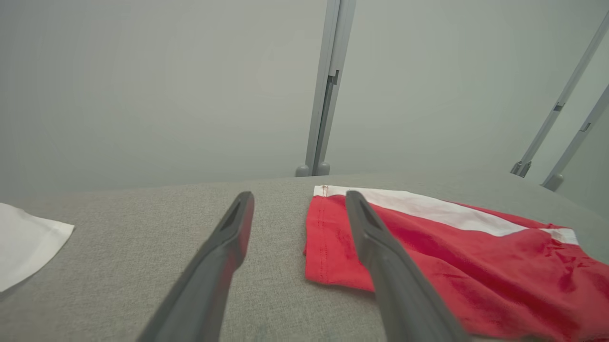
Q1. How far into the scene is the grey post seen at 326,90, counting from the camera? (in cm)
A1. I'd say 61 cm.

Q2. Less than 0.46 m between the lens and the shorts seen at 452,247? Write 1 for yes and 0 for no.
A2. 1

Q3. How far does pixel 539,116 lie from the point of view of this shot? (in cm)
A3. Maybe 89 cm.

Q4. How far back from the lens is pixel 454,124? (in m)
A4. Looks like 0.79 m.

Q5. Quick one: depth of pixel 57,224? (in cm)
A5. It's roughly 22 cm from the lens.

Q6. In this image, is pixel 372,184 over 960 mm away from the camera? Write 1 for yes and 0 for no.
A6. 0

